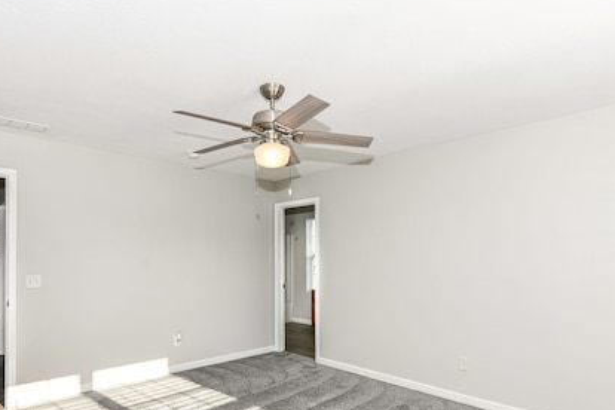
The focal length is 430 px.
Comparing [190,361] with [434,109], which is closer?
[434,109]

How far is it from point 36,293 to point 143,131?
1825mm

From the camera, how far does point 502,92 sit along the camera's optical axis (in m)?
3.08

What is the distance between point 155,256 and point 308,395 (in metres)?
2.27

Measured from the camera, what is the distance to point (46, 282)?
12.9 feet

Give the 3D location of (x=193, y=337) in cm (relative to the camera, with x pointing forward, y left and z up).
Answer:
(500, 137, -161)

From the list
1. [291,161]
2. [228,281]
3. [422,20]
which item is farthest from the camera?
[228,281]

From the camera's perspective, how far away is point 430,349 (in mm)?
4225

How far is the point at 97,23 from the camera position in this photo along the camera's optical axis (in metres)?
2.12

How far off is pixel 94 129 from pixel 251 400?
2.83m

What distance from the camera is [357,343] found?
16.0 feet

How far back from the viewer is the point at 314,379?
4576mm

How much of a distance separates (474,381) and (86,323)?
12.4 feet

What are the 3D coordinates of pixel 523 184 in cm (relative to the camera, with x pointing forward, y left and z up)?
(376, -181, 15)

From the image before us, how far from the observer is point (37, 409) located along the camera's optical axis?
11.8 feet

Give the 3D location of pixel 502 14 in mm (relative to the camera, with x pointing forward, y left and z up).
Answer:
(2141, -899, 870)

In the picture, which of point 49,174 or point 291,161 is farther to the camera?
point 49,174

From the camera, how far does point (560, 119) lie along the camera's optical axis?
11.8ft

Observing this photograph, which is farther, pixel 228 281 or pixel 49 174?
pixel 228 281

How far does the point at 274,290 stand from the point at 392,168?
2.43 metres

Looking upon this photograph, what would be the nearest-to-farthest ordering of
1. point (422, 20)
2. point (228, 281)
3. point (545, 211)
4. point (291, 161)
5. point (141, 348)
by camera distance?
point (422, 20) → point (291, 161) → point (545, 211) → point (141, 348) → point (228, 281)

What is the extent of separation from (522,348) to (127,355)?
3.85 m

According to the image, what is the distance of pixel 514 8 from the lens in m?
2.10
